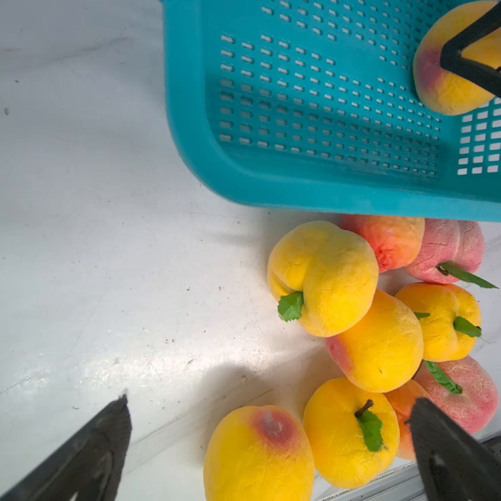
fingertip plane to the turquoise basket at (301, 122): 18.9 cm
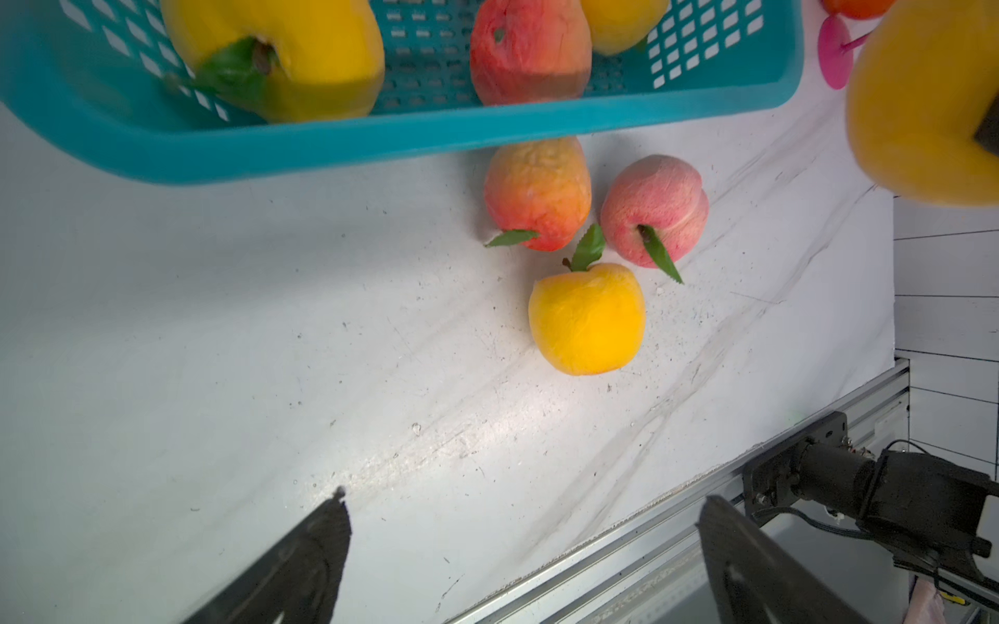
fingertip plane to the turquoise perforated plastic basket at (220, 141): 5.0 cm
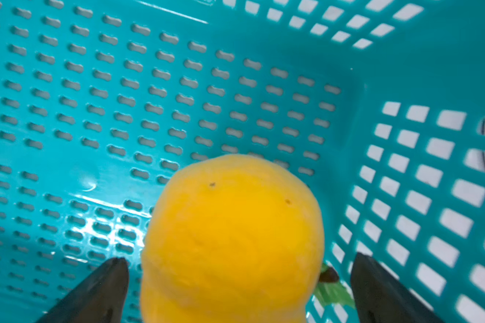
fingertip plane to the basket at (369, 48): 5.6 cm
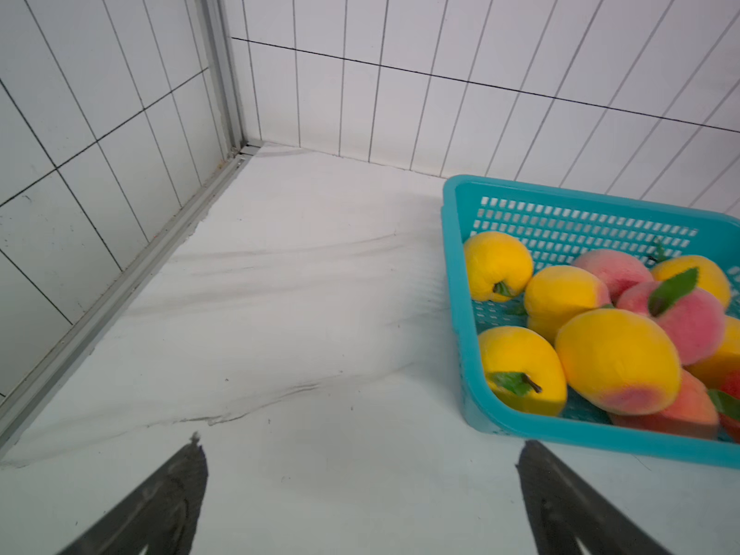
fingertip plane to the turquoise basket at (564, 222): 28.1 cm
